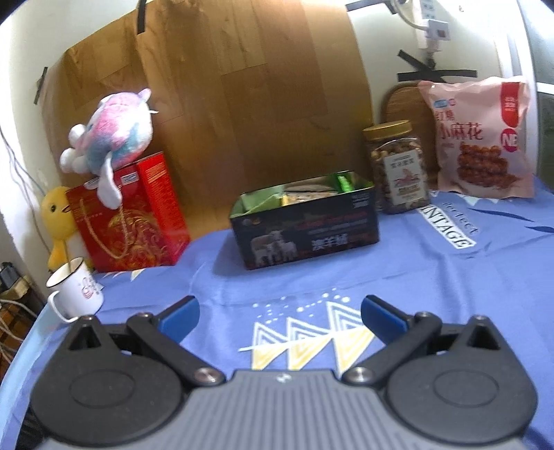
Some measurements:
**Report the depth value at the surface at (414, 107). In m, please. Answer in JSON.**
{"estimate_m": 0.431}

**Estimate how far from the lens the brown wood-grain board at (242, 97) is. In m, please. Answer in JSON.**
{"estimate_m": 0.431}

**Less than 0.69 meters from the camera: is that where the cream wall at (381, 62) is? Answer in JSON.**
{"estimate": true}

**The surface at (307, 60) and the surface at (373, 269): which one is nearer to the camera? Answer in JSON.**
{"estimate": "surface at (373, 269)"}

**Taking depth into account, what's the distance between the cream wall at (381, 62) and the surface at (323, 43) in m? Answer in JSON.**
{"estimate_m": 0.128}

**how far away is the surface at (378, 70) from the camera in this shot
In m, please. Answer in JSON.**
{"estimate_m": 0.414}

**Would you say the surface at (306, 273) is behind the surface at (428, 147), depth-wise, from the camera's view? Answer in JSON.**
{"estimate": false}

